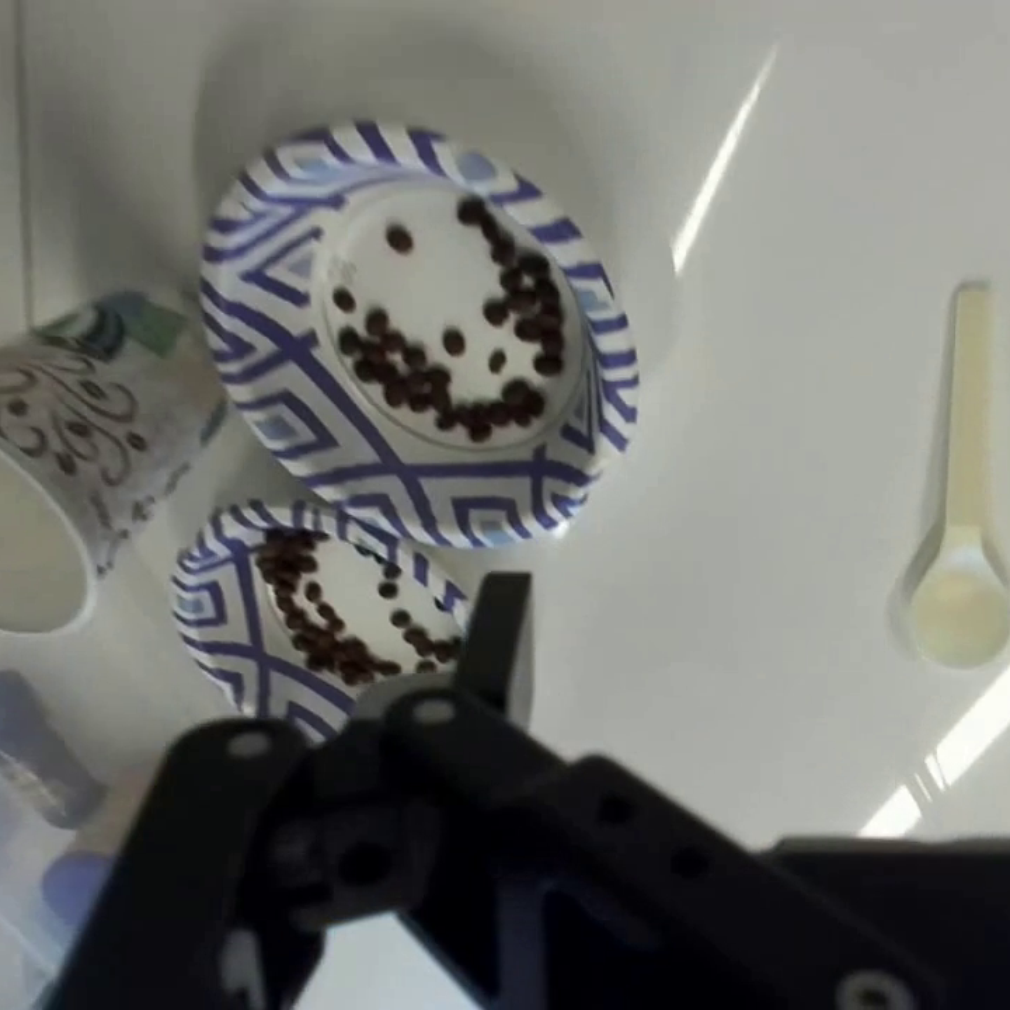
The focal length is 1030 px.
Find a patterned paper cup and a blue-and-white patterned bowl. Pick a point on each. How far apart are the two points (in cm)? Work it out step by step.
Patterned paper cup: at (2, 467), depth: about 32.7 cm
Blue-and-white patterned bowl: at (463, 495), depth: about 38.1 cm
Difference in the image plane: about 13.9 cm
Depth difference = 38.1 - 32.7 = 5.4 cm
Straight-line distance = sqrt(difference in the image plane^2 + depth difference^2) = sqrt(13.9^2 + 5.4^2) = 14.9 cm
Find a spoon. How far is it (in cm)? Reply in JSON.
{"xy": [961, 612], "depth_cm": 38.5}
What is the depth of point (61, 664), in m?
0.530
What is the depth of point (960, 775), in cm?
43.1
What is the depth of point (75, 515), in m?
0.308
